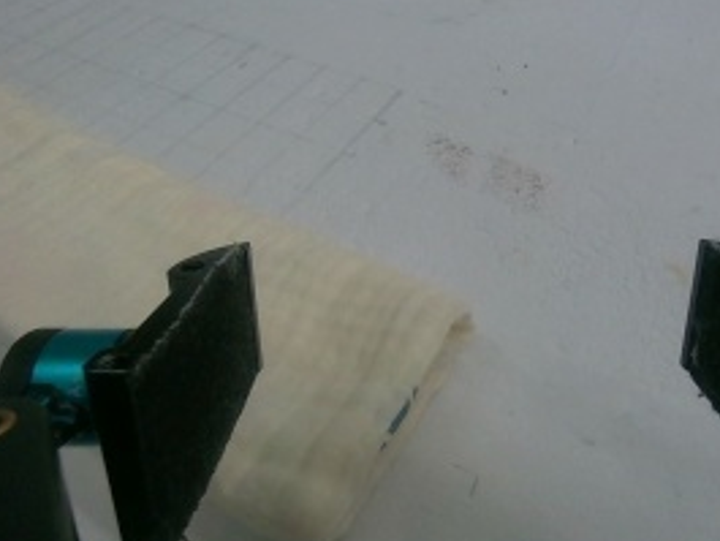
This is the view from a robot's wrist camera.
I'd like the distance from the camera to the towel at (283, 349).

15.7 cm

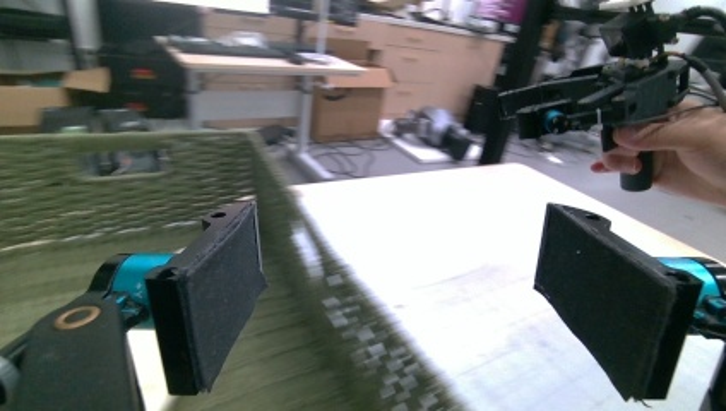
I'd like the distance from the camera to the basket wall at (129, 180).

38.6 cm

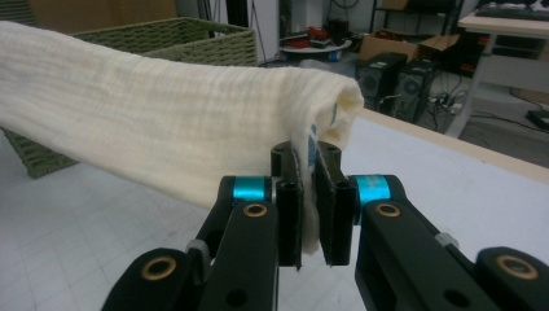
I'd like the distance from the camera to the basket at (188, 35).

65.4 cm

